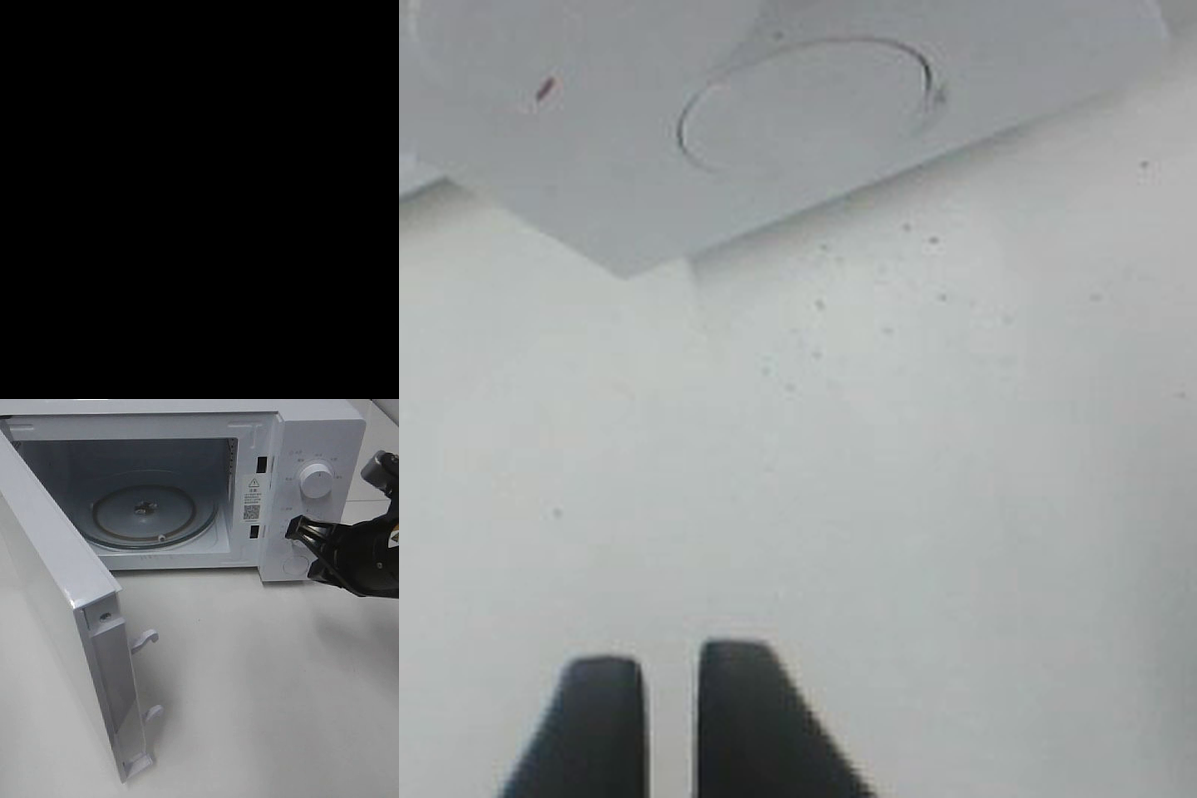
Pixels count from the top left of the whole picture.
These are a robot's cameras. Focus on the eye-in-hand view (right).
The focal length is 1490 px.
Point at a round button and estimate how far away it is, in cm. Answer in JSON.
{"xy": [812, 106], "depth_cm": 20.6}
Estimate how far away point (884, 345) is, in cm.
23.9
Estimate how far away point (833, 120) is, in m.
0.211
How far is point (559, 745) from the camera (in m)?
0.099
